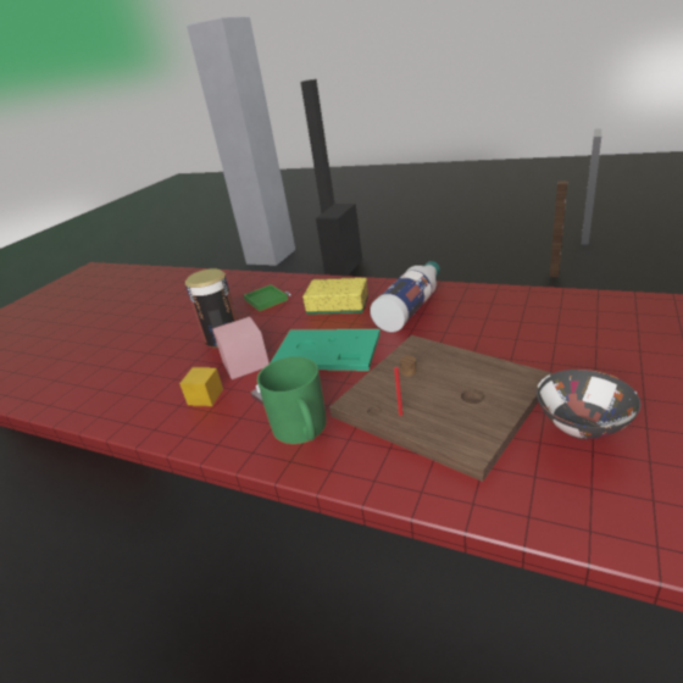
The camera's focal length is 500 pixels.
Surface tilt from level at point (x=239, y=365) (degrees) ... 90
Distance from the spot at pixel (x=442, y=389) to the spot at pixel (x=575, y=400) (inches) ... 6
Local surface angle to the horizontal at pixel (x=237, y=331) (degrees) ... 0
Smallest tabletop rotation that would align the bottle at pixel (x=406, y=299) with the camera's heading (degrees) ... 36
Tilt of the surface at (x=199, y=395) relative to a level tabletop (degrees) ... 90
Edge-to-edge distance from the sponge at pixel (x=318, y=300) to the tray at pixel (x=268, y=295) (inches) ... 2
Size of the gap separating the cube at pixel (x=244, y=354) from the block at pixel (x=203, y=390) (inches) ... 1
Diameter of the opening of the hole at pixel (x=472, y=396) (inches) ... 1
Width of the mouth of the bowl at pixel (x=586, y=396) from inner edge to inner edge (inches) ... 4
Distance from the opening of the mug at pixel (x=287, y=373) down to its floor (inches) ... 3
